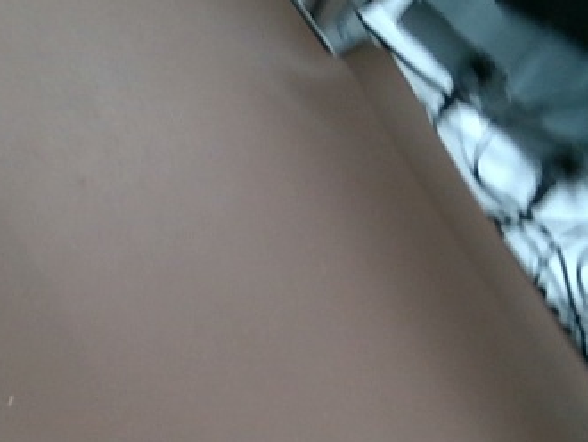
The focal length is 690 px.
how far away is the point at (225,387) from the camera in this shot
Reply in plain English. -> Somewhere near 60.2 cm.
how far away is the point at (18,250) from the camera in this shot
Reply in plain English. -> Somewhere near 58.5 cm.
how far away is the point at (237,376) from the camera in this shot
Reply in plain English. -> Somewhere near 60.6 cm.
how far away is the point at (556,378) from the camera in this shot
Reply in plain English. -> Somewhere near 67.0 cm.
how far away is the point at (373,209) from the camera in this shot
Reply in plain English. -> Somewhere near 66.1 cm.
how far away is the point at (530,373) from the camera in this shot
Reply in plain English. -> Somewhere near 66.5 cm.
